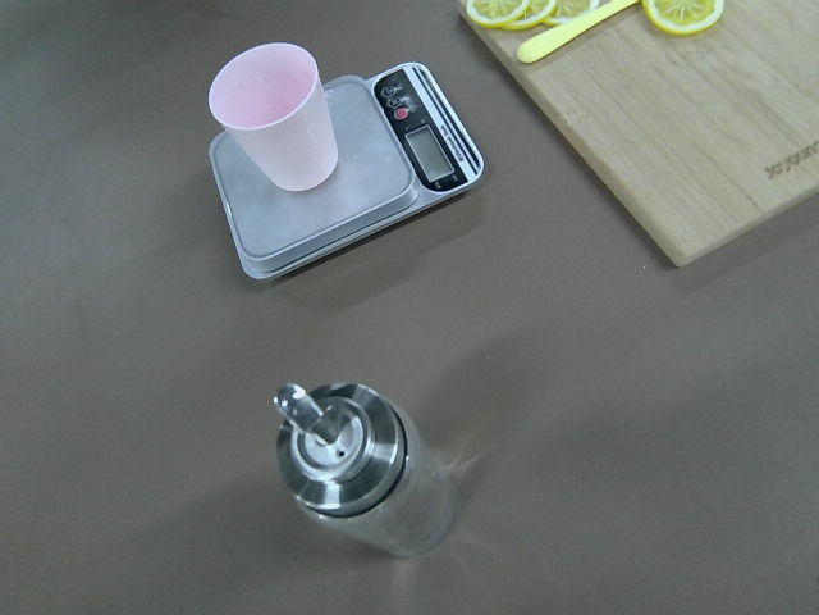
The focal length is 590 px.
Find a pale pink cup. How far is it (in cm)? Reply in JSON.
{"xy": [265, 96], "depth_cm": 43.8}
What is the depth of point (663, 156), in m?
0.43
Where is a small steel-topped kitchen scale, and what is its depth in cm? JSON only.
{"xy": [407, 154], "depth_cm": 47.5}
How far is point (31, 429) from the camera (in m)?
0.46
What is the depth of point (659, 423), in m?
0.37
